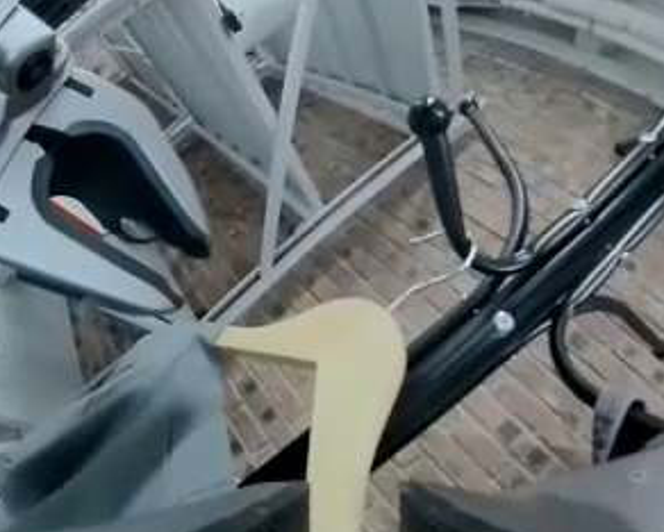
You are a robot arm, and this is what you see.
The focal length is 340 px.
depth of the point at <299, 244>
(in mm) Roughly 827 millimeters
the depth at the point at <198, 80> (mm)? Roughly 867 millimeters
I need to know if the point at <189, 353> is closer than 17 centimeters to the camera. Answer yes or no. No
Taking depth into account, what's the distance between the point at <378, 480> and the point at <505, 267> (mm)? Roughly 578 millimeters
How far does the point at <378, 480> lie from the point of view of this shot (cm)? Roughly 59.3 centimeters
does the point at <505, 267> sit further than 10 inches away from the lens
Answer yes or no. No
